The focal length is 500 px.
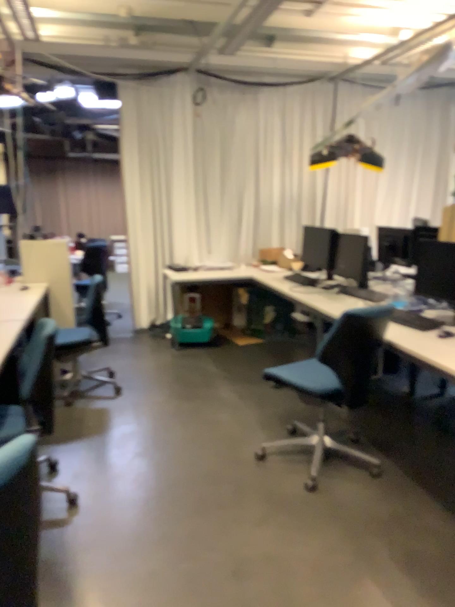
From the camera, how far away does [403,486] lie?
8.55 ft

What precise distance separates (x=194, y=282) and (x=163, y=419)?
6.08 feet

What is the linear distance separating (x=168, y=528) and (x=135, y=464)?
2.01 feet

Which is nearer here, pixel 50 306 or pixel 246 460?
pixel 246 460

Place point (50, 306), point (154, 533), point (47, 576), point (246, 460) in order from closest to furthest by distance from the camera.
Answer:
point (47, 576) → point (154, 533) → point (246, 460) → point (50, 306)

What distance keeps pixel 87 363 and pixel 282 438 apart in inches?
79.8

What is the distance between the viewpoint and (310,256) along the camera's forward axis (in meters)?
4.78

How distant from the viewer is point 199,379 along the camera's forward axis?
418cm

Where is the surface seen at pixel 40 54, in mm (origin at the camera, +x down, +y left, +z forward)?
(-2247, 1712, 4559)

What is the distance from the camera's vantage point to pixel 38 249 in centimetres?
463

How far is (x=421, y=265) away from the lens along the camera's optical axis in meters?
3.24

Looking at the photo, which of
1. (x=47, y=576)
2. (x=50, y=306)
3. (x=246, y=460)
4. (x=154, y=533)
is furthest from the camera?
(x=50, y=306)

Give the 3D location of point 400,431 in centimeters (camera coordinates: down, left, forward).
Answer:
(83, -110, 319)

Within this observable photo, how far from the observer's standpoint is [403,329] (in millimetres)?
2727

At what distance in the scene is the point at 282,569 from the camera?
2.02 m

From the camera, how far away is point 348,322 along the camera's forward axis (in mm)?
2383

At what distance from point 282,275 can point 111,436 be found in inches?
90.6

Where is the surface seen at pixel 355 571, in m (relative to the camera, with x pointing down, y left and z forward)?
(1.08, -0.51, 2.01)

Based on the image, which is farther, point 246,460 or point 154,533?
point 246,460

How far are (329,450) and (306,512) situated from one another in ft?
1.64

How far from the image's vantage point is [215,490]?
8.41 ft

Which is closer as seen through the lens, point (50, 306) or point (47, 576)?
point (47, 576)

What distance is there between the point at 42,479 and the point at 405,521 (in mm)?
1826
